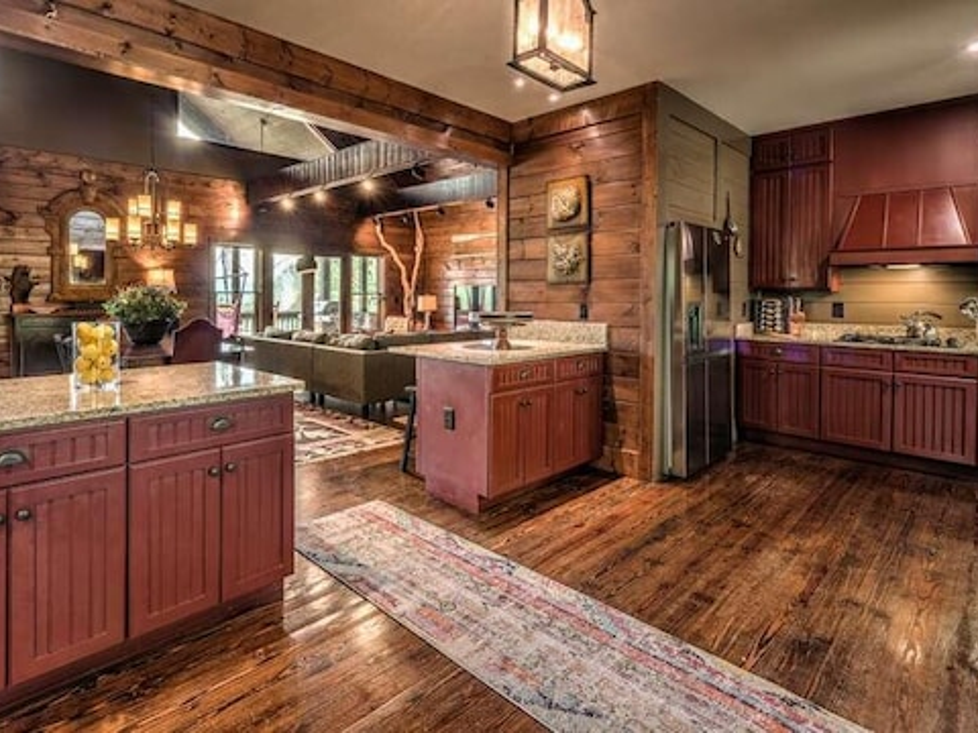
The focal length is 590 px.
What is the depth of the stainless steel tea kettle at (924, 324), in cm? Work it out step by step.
Edge pixels: (901, 319), (942, 319)
Physical span ≈ 32.6 cm
Apparent span = 942 − 901 = 41 px
Distance = focal length × physical span ÷ apparent span = 590 × 32.6 ÷ 41 = 469.1 cm
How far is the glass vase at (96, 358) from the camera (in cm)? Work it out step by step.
Edge pixels: (96, 321), (96, 387)
Physical span ≈ 24.9 cm
Apparent span = 387 − 321 = 66 px
Distance = focal length × physical span ÷ apparent span = 590 × 24.9 ÷ 66 = 222.6 cm
